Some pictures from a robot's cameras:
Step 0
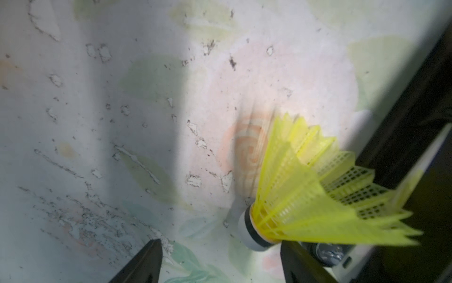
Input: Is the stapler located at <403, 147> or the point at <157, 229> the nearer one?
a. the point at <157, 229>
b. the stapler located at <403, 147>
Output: b. the stapler located at <403, 147>
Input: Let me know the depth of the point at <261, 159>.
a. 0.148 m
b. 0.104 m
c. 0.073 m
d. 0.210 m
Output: b. 0.104 m
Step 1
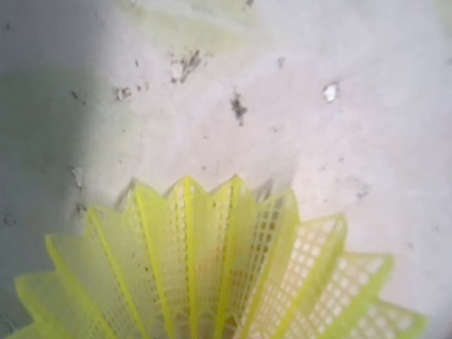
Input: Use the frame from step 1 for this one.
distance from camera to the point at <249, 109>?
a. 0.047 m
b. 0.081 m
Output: b. 0.081 m
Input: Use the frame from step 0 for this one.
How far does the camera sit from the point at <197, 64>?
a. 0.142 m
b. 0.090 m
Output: b. 0.090 m
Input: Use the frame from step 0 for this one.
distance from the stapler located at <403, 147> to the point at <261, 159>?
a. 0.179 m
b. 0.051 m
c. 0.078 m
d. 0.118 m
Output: c. 0.078 m
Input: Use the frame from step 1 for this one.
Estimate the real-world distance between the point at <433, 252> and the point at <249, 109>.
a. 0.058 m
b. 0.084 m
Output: a. 0.058 m
